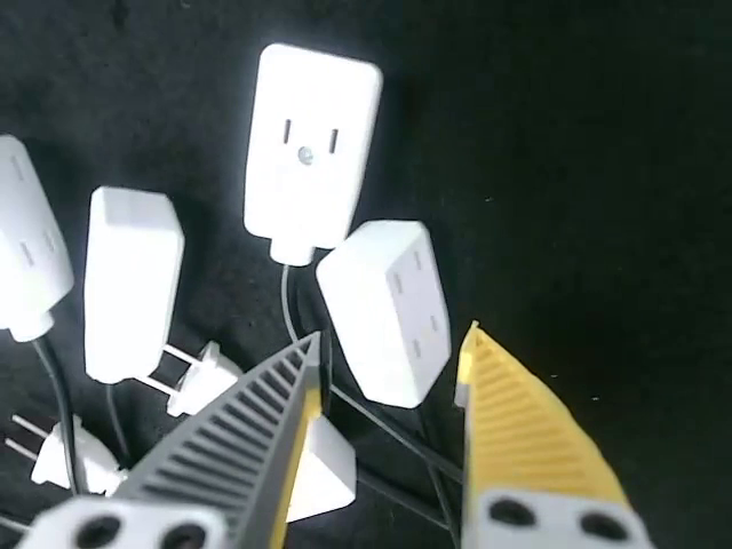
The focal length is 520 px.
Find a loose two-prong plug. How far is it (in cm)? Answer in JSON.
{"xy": [204, 383], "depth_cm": 16.0}
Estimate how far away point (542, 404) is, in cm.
10.1
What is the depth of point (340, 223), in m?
0.14
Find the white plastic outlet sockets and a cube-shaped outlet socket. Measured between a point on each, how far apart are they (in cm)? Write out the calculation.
White plastic outlet sockets: at (311, 150), depth ≈ 13.3 cm
Cube-shaped outlet socket: at (383, 310), depth ≈ 13.4 cm
Difference in the image plane ≈ 4.5 cm
Depth difference = 13.4 - 13.3 = 0.1 cm
Distance = √(difference in the image plane² + depth difference²) = √(4.5² + 0.1²) = 4.5 cm
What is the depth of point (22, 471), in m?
0.19
